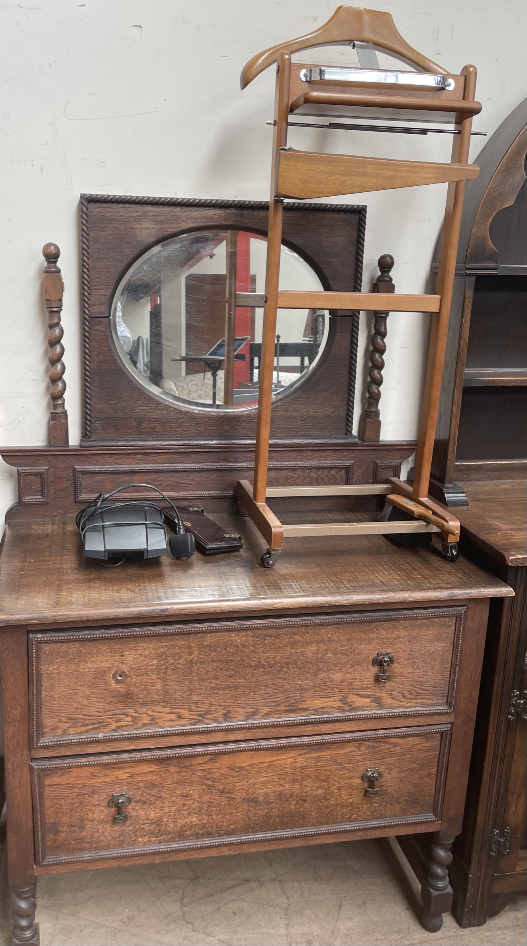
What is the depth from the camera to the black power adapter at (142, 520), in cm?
170.5
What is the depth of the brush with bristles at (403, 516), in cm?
192.0
